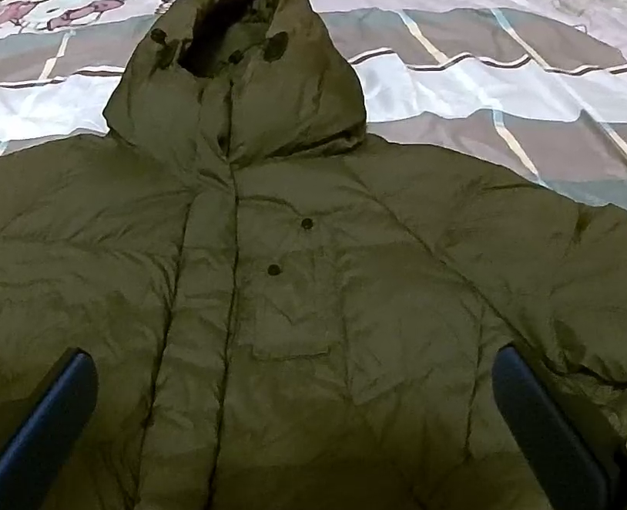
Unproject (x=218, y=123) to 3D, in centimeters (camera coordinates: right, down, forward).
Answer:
(-8.4, -11.5, 40.2)

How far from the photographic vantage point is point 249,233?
1.271 ft

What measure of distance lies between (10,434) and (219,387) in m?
0.237

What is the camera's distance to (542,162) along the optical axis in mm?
485

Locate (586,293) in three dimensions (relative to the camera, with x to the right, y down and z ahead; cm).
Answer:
(20.6, 3.3, 31.4)

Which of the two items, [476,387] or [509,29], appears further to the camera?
[509,29]

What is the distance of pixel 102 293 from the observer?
33.8 centimetres

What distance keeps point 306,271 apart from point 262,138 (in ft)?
0.432

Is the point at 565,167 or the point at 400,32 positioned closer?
the point at 565,167

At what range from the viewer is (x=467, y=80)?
0.597 m

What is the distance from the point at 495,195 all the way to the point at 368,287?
15.7 cm

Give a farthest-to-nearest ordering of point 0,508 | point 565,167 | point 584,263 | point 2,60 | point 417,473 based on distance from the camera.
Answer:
1. point 2,60
2. point 565,167
3. point 584,263
4. point 417,473
5. point 0,508

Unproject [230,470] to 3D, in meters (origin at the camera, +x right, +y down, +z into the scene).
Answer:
(-0.048, 0.128, 0.258)

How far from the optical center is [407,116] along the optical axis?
52.7cm

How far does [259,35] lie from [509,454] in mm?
533

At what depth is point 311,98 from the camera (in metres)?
0.429

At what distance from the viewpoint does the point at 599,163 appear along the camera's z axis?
491 millimetres

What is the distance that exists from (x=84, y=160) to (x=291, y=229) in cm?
21.6

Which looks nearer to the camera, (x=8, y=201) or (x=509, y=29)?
(x=8, y=201)

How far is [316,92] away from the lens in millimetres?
432

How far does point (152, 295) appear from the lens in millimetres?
344

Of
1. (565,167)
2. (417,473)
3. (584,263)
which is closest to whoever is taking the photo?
(417,473)

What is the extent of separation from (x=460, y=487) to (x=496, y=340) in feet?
0.364
